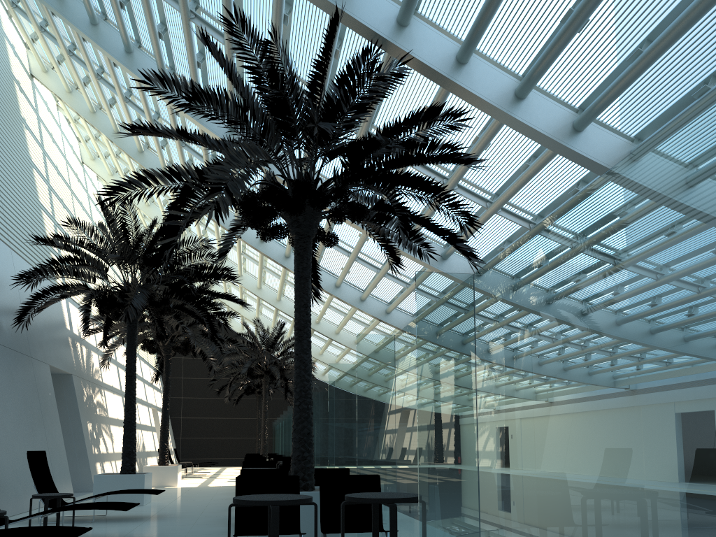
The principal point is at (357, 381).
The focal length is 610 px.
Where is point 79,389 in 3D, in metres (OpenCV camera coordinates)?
(-7.84, 0.22, 17.15)

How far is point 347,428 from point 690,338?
818cm

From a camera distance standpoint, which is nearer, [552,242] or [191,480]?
[552,242]

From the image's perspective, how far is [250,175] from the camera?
22.1 feet

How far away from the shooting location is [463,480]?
4.94m

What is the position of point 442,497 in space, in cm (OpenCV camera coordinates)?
(68, 93, 490)

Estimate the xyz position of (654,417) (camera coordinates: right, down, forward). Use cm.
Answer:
(137, 17, 282)

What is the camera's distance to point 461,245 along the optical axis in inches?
344

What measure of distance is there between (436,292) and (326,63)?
4592mm

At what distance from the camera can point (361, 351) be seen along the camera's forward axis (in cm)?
783

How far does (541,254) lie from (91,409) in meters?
16.9

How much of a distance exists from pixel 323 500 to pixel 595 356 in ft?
13.7

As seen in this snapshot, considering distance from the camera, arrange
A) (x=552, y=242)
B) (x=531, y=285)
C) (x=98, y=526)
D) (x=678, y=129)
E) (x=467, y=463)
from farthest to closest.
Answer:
(x=98, y=526)
(x=467, y=463)
(x=531, y=285)
(x=552, y=242)
(x=678, y=129)

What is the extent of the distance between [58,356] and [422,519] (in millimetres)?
13783

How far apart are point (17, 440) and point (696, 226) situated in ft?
40.3

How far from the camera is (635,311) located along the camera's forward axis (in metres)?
2.98

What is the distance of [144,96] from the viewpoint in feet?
51.2

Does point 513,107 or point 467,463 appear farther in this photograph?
point 513,107

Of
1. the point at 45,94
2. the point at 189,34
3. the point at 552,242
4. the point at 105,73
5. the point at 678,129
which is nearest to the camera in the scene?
the point at 678,129

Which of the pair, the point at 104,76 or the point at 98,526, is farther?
the point at 104,76

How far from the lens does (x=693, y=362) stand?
258 cm

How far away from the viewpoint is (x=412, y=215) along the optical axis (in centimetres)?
847

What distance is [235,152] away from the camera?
6.84 metres
